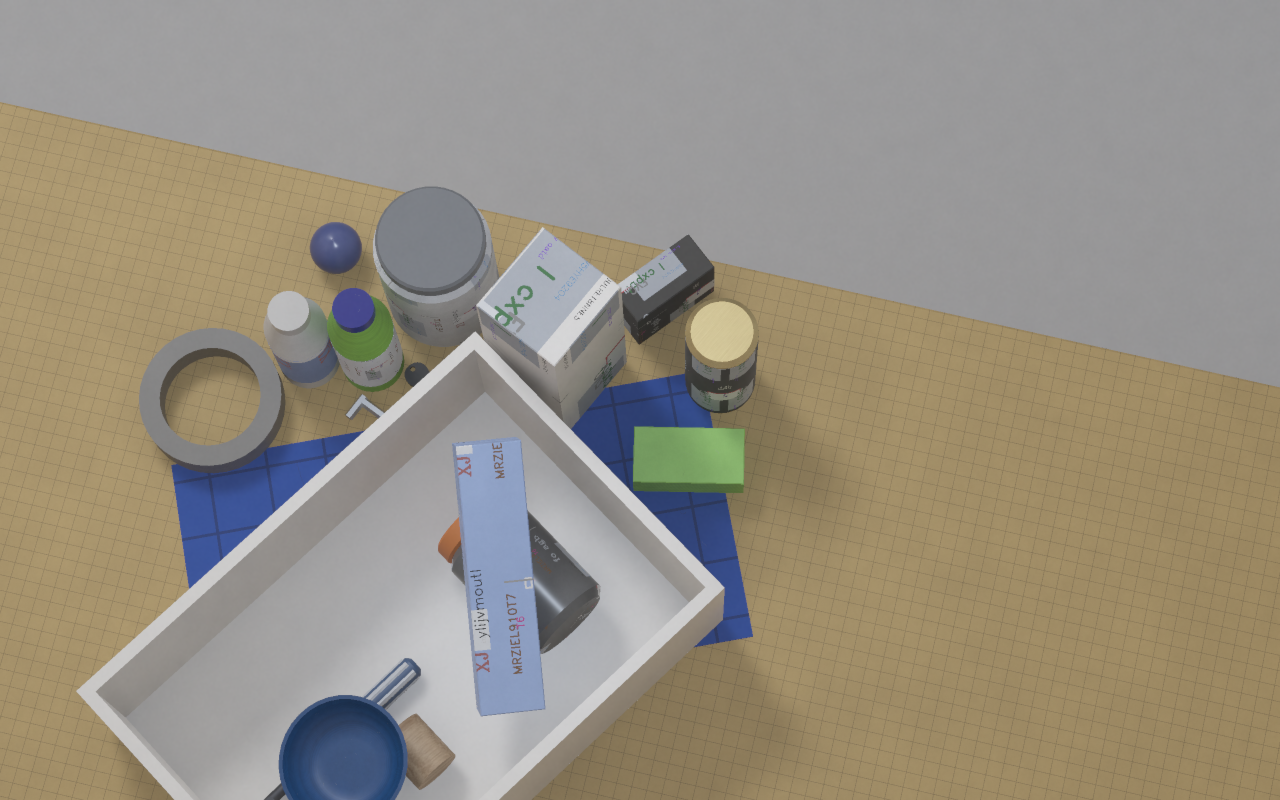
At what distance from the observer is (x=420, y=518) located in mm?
2250

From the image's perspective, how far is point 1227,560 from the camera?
2236 millimetres

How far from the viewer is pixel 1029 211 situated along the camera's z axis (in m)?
3.200

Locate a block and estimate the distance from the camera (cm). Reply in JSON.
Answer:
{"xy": [688, 459], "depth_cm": 223.0}

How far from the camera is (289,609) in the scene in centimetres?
223.4

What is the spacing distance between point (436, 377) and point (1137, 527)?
53.7 cm

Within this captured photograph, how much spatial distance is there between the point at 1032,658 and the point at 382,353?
53.0 centimetres

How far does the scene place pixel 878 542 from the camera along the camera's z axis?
2.244m

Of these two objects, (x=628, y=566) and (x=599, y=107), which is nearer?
(x=628, y=566)

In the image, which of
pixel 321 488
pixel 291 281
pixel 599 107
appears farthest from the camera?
pixel 599 107

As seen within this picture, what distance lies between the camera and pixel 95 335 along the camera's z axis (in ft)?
7.530

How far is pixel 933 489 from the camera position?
225.4 cm

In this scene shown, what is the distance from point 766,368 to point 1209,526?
1.155 feet

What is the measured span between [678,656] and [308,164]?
46.47 inches

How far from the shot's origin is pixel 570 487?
225.4 centimetres

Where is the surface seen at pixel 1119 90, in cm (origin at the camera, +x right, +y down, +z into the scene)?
(51.7, -33.4, 323.4)

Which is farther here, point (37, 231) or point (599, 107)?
point (599, 107)

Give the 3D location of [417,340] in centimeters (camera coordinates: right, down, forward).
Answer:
(-16.9, -4.5, 228.3)

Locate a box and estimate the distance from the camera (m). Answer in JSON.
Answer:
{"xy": [666, 288], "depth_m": 2.233}
